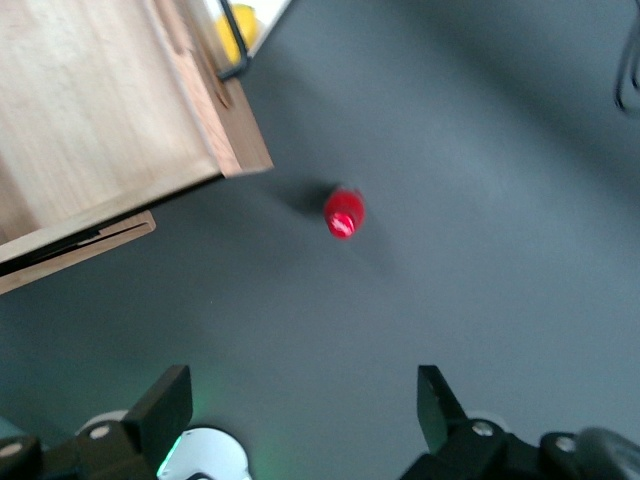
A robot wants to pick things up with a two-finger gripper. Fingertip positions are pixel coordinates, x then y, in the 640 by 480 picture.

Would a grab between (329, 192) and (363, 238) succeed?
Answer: Yes

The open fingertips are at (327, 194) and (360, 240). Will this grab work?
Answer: Yes

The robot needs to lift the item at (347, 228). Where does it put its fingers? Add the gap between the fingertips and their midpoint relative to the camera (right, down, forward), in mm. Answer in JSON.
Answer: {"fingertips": [[320, 212], [365, 218]], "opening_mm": 53, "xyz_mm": [21, -28, 445]}

